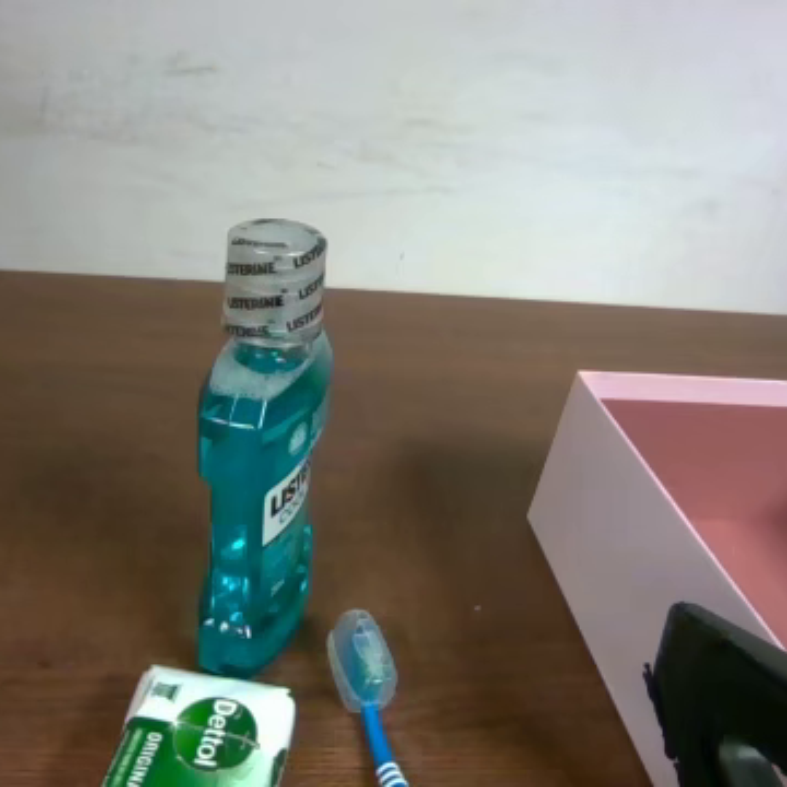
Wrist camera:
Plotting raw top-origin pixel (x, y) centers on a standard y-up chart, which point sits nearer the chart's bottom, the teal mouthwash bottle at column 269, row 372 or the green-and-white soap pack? The teal mouthwash bottle
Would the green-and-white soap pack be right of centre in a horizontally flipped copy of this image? Yes
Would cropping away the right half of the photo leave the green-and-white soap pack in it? Yes
